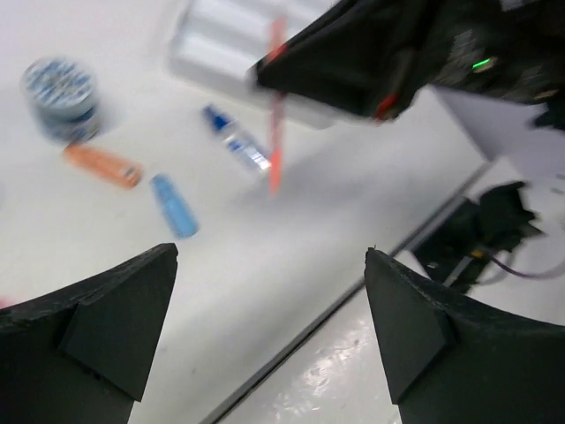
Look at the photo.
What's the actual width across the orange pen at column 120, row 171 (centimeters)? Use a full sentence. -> Measured across, the orange pen at column 120, row 171 comes to 3.0 cm.
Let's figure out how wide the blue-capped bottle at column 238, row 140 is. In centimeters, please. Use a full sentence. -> In reality, the blue-capped bottle at column 238, row 140 is 3.4 cm wide.
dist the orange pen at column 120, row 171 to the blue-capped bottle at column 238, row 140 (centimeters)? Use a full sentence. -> The straight-line distance between the orange pen at column 120, row 171 and the blue-capped bottle at column 238, row 140 is 15.5 cm.
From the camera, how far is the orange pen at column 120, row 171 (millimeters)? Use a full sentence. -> In this image, the depth of the orange pen at column 120, row 171 is roughly 405 mm.
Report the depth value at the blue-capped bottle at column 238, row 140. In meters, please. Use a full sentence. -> The blue-capped bottle at column 238, row 140 lies at roughly 0.472 m from the camera.
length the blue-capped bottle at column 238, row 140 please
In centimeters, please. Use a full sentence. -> The physical length of the blue-capped bottle at column 238, row 140 comes to roughly 12.1 cm.
